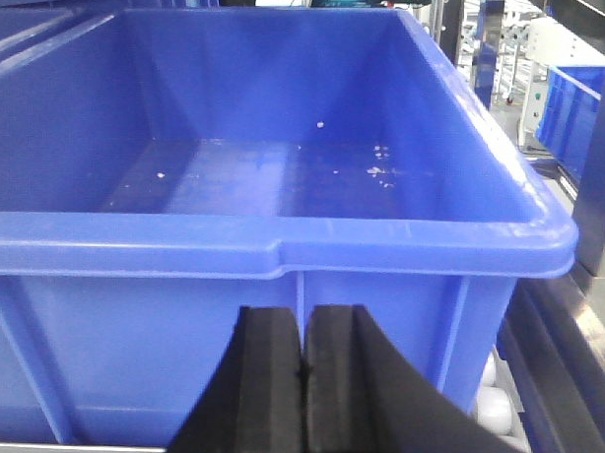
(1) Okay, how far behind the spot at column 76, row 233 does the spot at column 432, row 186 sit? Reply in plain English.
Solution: 18.9 cm, approximately.
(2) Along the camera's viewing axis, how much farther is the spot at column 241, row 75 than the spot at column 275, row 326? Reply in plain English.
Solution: The spot at column 241, row 75 is 50.9 cm farther back.
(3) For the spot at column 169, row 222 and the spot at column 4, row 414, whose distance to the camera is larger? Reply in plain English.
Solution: Farther: the spot at column 4, row 414
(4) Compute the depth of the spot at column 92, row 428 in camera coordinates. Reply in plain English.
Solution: Looks like 27.8 cm.
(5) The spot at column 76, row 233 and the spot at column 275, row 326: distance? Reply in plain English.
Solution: Somewhere around 12.3 cm.
